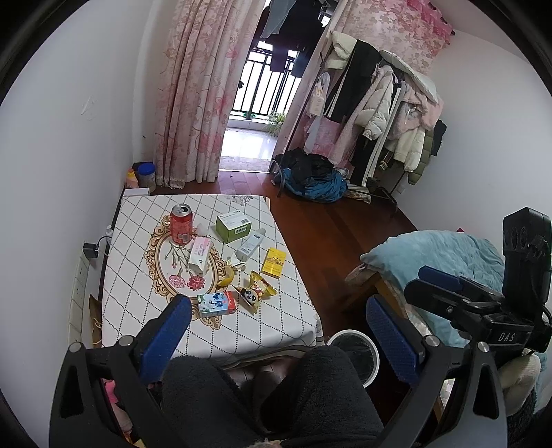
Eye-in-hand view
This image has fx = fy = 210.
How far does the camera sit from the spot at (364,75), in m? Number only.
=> 1.12
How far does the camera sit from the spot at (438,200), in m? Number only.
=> 1.73
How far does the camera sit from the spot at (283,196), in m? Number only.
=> 1.72
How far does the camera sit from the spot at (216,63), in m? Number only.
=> 0.94
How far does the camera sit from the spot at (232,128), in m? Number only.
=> 2.66
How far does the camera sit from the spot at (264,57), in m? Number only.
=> 2.14
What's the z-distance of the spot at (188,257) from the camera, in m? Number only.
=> 0.54
